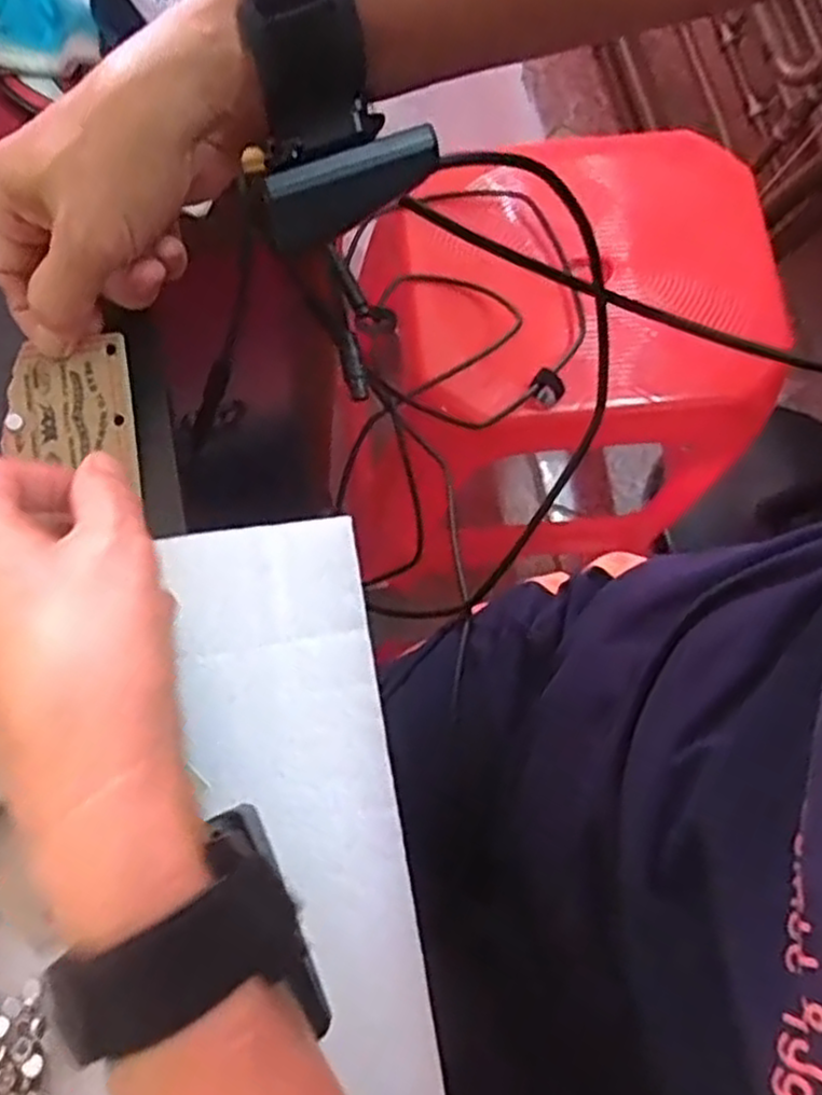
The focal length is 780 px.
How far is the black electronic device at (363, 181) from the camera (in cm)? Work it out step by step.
Opposite edges: (264, 218), (439, 163)
Actual size ≈ 7.0 cm
Apparent size = sqrt((439 - 264)^2 + (218 - 163)^2) = 183 px
Depth = focal length * actual size / apparent size = 780 * 7.0 / 183 = 29.8 cm
